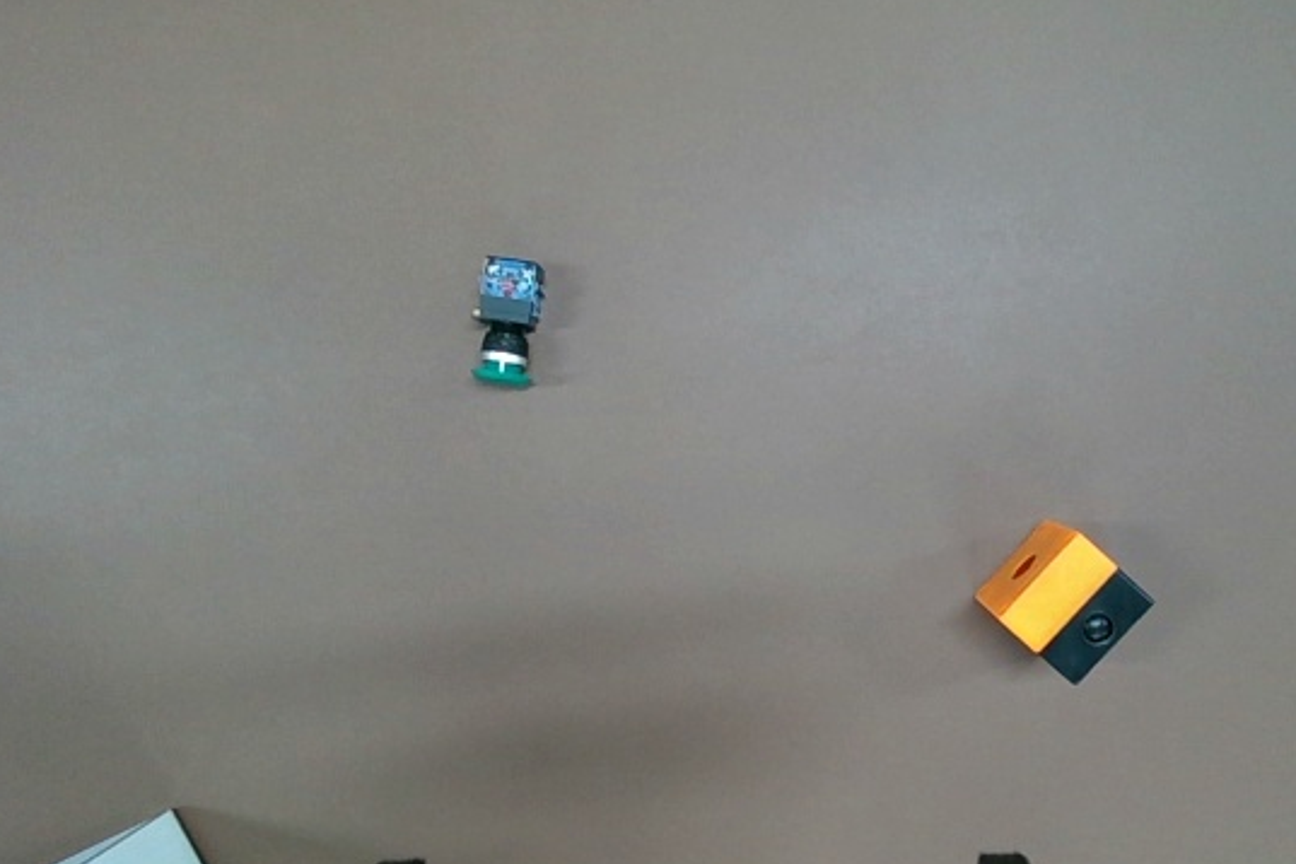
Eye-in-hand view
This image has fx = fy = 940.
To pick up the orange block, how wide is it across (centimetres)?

Around 7.2 cm across.

